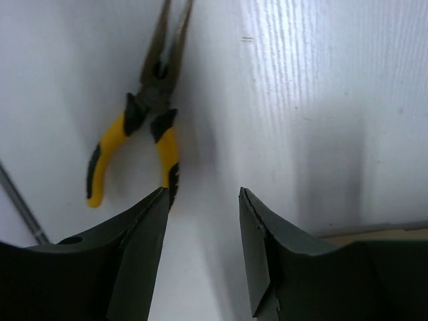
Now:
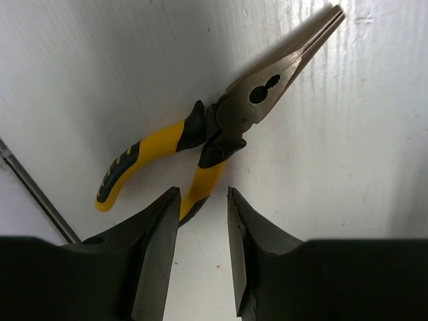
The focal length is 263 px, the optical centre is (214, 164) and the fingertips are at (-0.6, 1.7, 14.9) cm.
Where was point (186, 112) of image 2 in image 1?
[122, 105]
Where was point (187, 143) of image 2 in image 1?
[131, 127]
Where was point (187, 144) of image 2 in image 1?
[131, 127]
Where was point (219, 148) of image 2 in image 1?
[158, 121]
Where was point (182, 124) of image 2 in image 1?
[122, 115]
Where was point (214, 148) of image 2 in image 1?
[155, 123]
